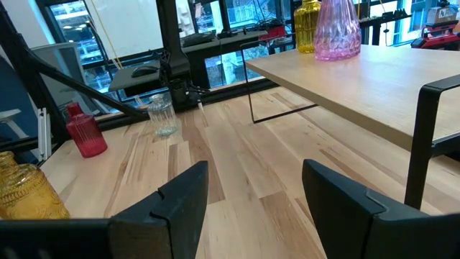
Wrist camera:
Is the tall fluted pink vase @ (338, 34) left or right of the gripper, and by how much, in mm? A rough figure will do. Just the number. Positive means right. -> 141
After a 400 mm push forward along its pointing axis, is the end effector still shy of the tall fluted pink vase @ (338, 34)? Yes or no? -> no
Up or down from the gripper's aim in the wrist cam: how far to the yellow vase @ (31, 201), in mm? A rough figure will do. Just the number. Positive means up. -> -147
Quick check: fingertips to the yellow vase @ (31, 201), along the approach axis, how far, in mm? A rough figure will do. Just the number. -> 162
How much higher or lower than the tool line is the tall fluted pink vase @ (338, 34), as seen by the wrist camera, in mm? A rough figure will do. Just the number. Positive means up. -> 66
Would a move to the left bring the gripper in line with the yellow vase @ (31, 201)? Yes or no? -> yes
